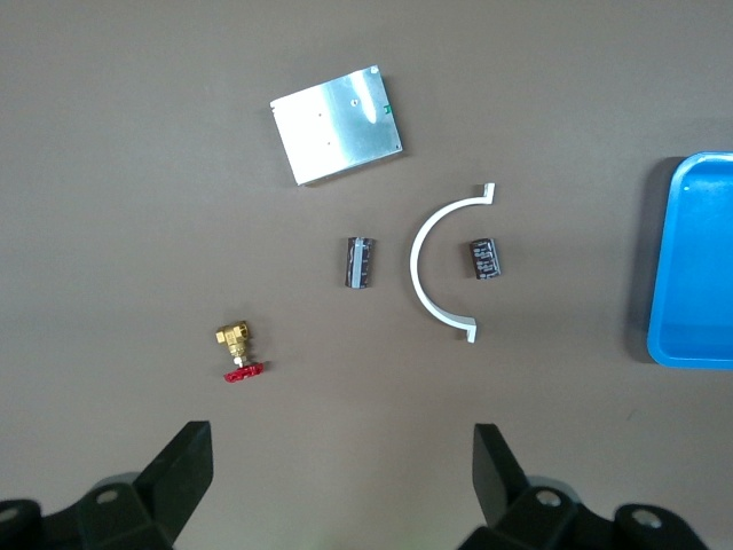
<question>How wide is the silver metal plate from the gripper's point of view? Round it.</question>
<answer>~0.13 metres</answer>
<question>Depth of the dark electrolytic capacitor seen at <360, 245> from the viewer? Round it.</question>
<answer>~0.55 metres</answer>
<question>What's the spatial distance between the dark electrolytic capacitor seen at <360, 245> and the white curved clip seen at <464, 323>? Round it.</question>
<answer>~0.16 metres</answer>
